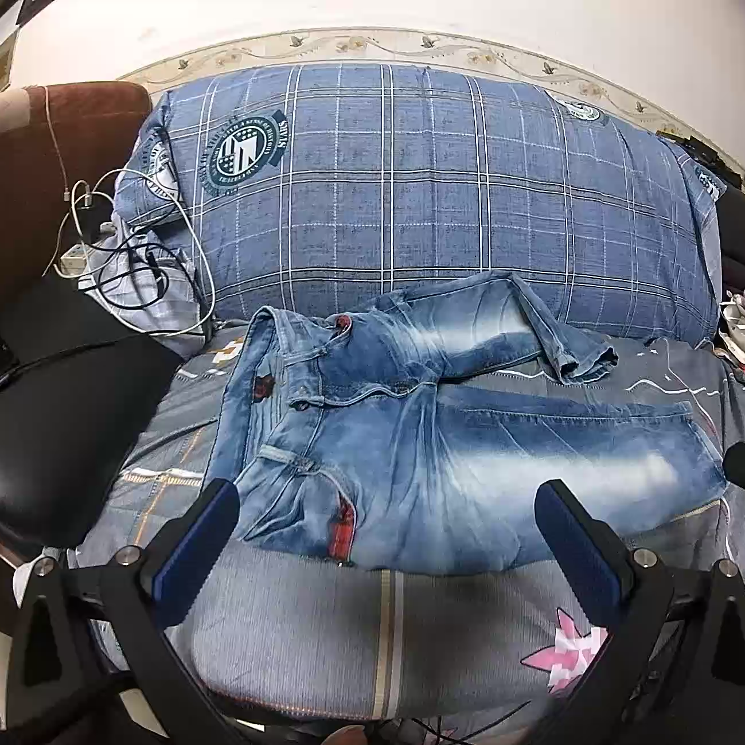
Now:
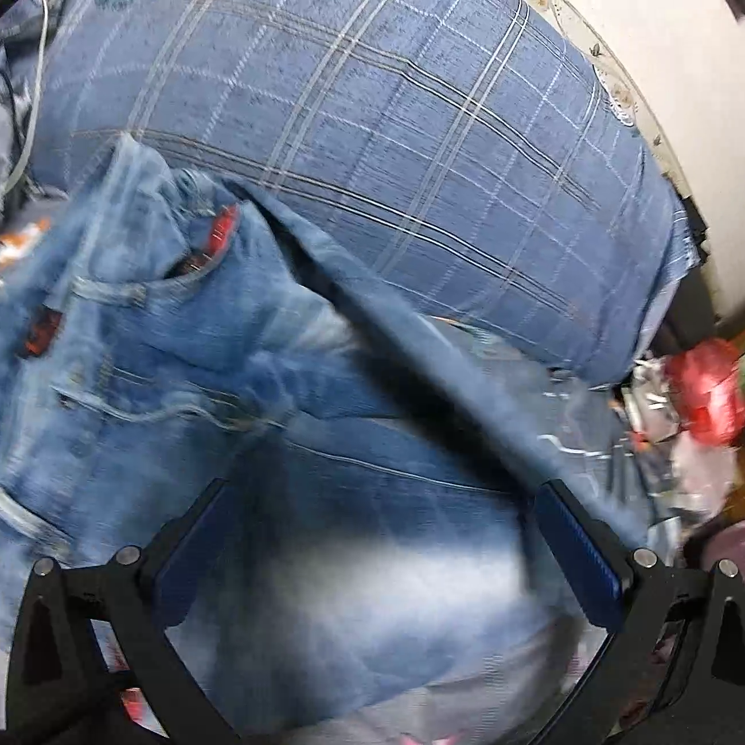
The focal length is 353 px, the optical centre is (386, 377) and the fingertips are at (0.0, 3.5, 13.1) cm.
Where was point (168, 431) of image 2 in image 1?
[364, 405]
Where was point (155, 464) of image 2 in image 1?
[358, 423]
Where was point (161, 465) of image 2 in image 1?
[362, 422]
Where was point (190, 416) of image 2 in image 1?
[377, 394]
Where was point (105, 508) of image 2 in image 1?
[332, 446]
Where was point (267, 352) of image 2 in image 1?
[408, 359]
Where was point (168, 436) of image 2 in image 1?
[365, 408]
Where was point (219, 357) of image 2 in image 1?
[380, 368]
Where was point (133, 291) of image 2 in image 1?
[319, 349]
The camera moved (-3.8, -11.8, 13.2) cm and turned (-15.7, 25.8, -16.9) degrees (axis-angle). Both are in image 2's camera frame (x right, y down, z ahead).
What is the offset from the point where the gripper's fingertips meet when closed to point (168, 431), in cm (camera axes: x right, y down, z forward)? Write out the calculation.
In image 1: (364, 405)
Lens distortion: significant, but it mostly cancels in the depth
Without the rotation = (364, 405) rotated by (15.7, -25.8, 16.9) degrees = (193, 268)
Parallax in y = 268 - 431 = -163 px
Pixels from centre = 268 - 377 = -109 px
Depth = (focal length * move down - pixels from centre * move ahead) / parallax = (353 * (-11.8) - (-109) * 13.2) / (-163) = (-4165.4 - (-1438.8)) / (-163) = -2726.6 / (-163) = 16.7 cm
Right of the camera ≈ -12.1 cm
Down from the camera ≈ 3.0 cm
From the fingertips = (right, down, depth) - fingertips = (-12.1, 3.0, 16.7) - (0.0, 3.5, 13.1) = (-12.1, -0.5, 3.6) cm
Would the fingertips close on that exact spot? no
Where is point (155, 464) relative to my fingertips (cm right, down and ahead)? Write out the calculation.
In image 1: (358, 423)
Lens distortion: too large to triangulate
Depth by eye ≈ 15.0 cm
Right of the camera ≈ -12.0 cm
Down from the camera ≈ 4.5 cm
From the fingertips = (right, down, depth) - fingertips = (-12.0, 4.5, 15.0) - (0.0, 3.5, 13.1) = (-12.0, 1.0, 1.9) cm
Would the fingertips close on that exact spot? no
